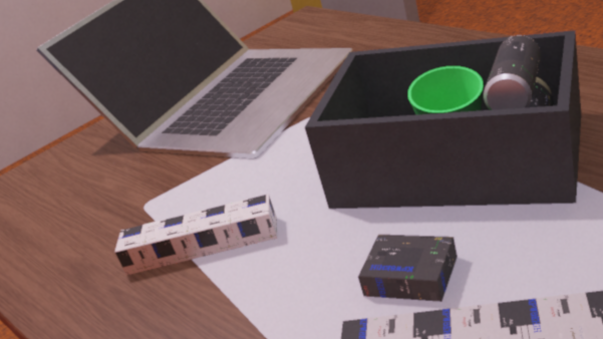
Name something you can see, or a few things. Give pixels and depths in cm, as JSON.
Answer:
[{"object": "can", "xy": [513, 74], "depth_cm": 82.4}, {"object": "box", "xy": [408, 267], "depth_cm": 77.6}, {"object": "laptop", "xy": [185, 73], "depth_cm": 134.7}]

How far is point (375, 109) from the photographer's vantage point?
107.6 cm

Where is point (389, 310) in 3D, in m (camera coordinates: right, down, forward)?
(0.090, 0.144, 0.773)

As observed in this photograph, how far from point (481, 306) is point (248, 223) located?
1.009 feet

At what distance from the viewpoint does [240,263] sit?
0.910m

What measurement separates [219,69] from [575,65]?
0.688 metres

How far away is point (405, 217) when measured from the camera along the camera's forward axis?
2.953 feet

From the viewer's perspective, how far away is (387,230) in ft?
2.913

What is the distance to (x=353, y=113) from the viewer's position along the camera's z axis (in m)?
1.021

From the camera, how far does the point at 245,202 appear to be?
95.0 centimetres

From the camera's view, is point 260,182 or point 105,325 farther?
point 260,182

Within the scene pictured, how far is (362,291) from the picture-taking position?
79.6 centimetres

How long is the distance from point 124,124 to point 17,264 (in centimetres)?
29.0

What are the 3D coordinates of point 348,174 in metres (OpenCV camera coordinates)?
(0.057, 0.005, 0.916)

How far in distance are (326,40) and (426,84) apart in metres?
0.532

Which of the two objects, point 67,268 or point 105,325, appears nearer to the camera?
point 105,325

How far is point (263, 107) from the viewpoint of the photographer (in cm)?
122.8
